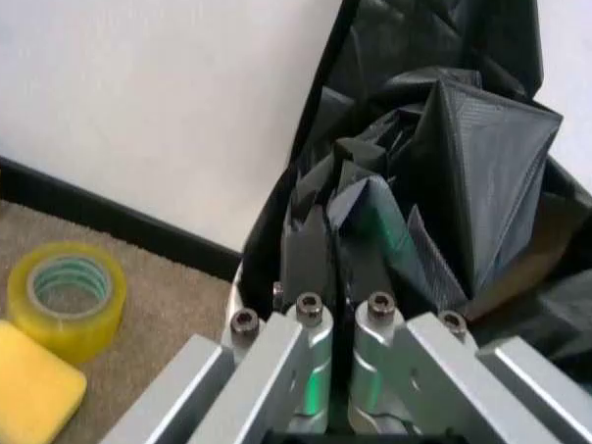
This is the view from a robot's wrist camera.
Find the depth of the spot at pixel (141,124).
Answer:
40 cm
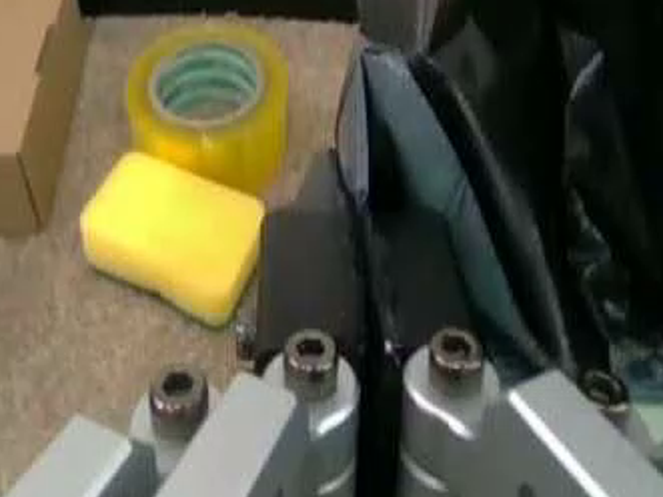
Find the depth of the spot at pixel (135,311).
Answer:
35 cm
